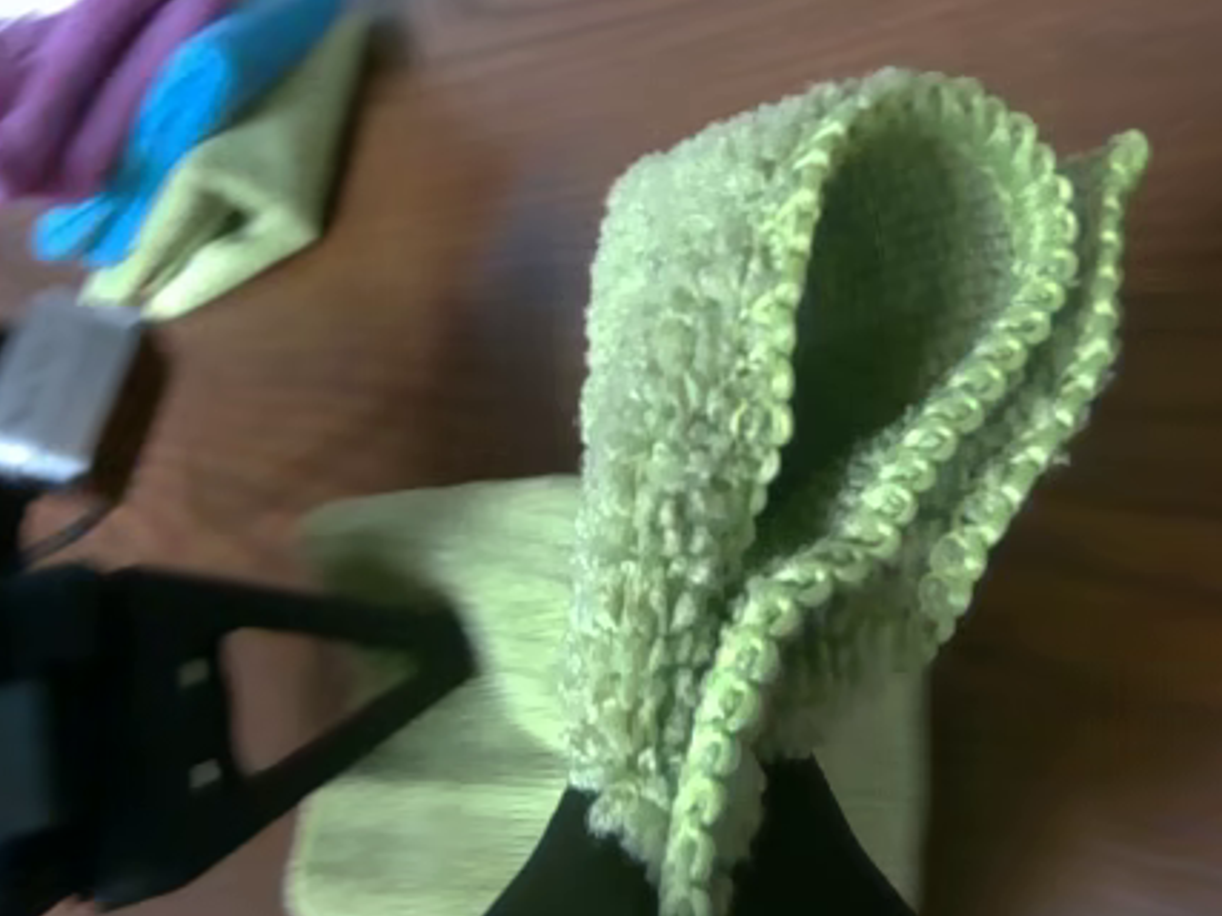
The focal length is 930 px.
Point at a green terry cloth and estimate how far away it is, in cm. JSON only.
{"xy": [857, 264], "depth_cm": 10.4}
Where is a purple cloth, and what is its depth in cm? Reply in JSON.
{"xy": [44, 78], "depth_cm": 35.5}
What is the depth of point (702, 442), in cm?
8.3
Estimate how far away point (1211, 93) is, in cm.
18.5
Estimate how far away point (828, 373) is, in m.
0.11
